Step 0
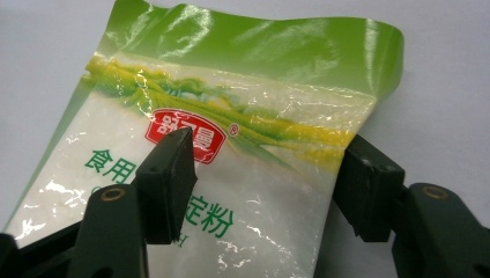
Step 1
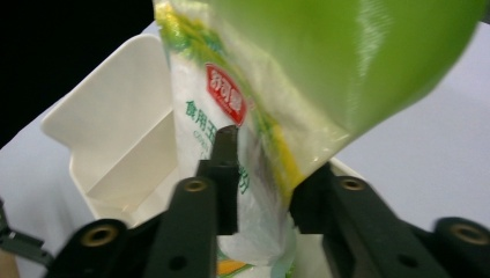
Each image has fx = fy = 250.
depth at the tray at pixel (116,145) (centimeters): 25.8
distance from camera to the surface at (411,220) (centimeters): 19.0
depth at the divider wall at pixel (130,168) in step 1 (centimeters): 21.6
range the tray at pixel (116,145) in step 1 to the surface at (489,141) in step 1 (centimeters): 33.1
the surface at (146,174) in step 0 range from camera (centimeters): 6.6
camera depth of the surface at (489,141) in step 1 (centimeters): 19.7
